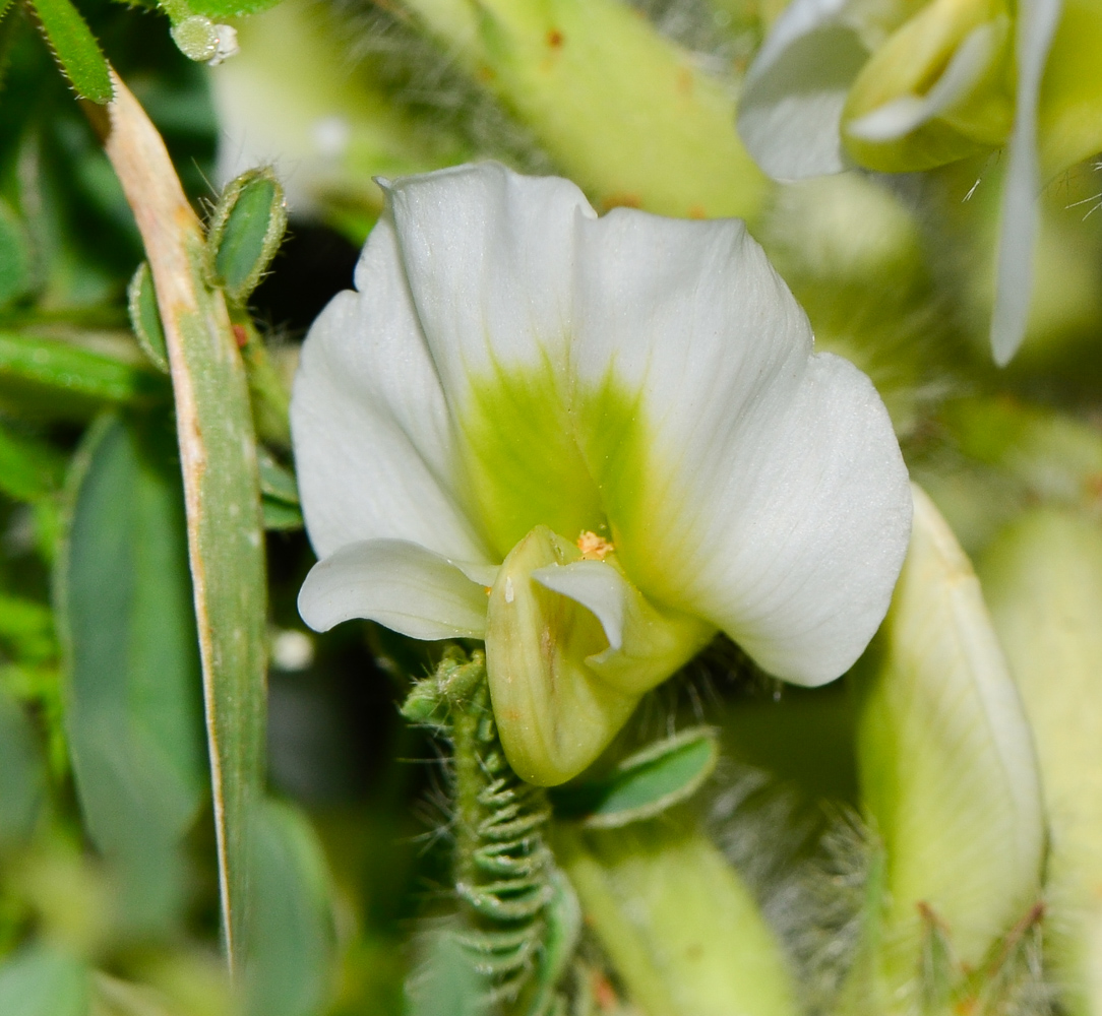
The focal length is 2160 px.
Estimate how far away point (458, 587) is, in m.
0.073
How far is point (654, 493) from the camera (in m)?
0.073
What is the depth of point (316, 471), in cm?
7.6
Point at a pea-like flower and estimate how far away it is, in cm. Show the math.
Position in the image: (587, 453)
Edge pixels: (313, 326), (886, 598)
Span in the image = √((886 - 313)² + (598 - 326)²) = 634 px
Actual span ≈ 2.1 cm
Distance = focal length · actual span / span in the image = 2160 · 2.1 / 634 = 7.2 cm
